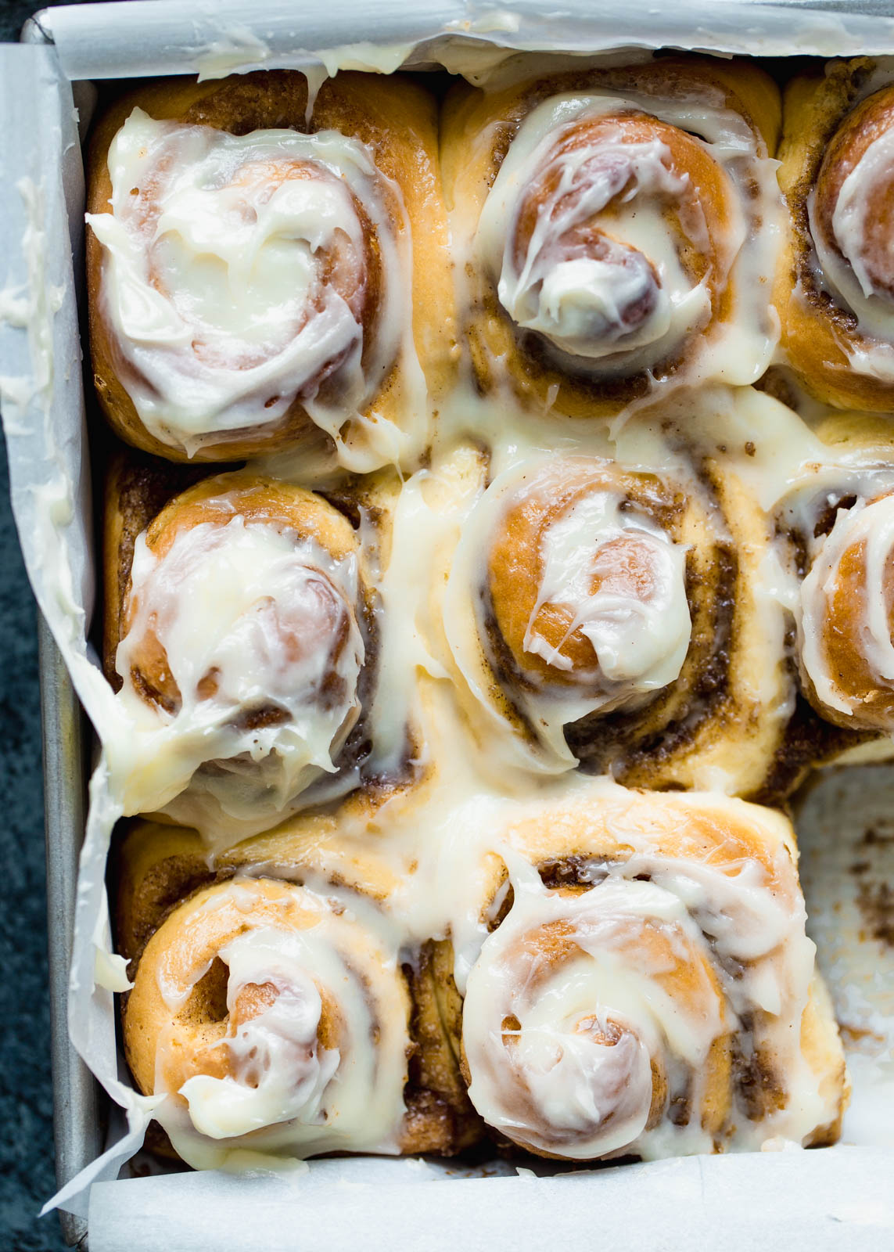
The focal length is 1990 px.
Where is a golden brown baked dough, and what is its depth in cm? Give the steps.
Pixel: (650, 984)
Opposite edges: (522, 819), (804, 1142)
Size in pixels = sqrt((804 - 522)**2 + (1142 - 819)**2) = 429 px
Actual size ~ 8.9 cm
Distance = focal length * actual size / size in pixels = 1990 * 8.9 / 429 = 41.3 cm
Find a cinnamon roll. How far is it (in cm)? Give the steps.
Pixel: (268, 266)
Opposite edges: (256, 74), (279, 450)
Size in pixels = sqrt((279 - 256)**2 + (450 - 74)**2) = 377 px
Actual size ~ 7.7 cm
Distance = focal length * actual size / size in pixels = 1990 * 7.7 / 377 = 40.6 cm
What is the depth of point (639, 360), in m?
0.41
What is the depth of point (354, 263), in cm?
40.3
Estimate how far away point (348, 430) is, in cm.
41.8
